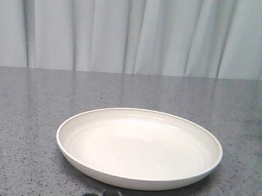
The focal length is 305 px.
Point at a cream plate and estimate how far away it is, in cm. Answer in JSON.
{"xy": [140, 146], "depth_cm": 39.7}
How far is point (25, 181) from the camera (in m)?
0.325
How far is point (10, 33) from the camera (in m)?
0.761
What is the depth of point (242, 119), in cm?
53.1
